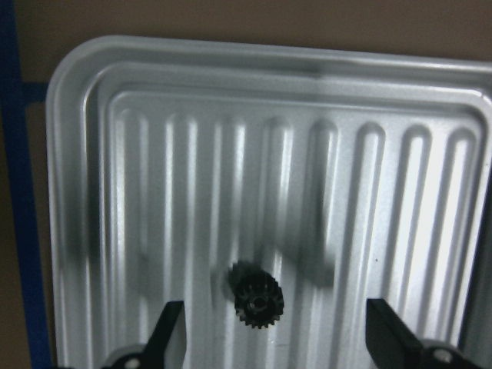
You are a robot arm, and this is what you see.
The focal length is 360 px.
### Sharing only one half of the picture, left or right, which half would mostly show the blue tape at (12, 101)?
left

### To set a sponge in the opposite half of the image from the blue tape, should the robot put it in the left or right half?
right

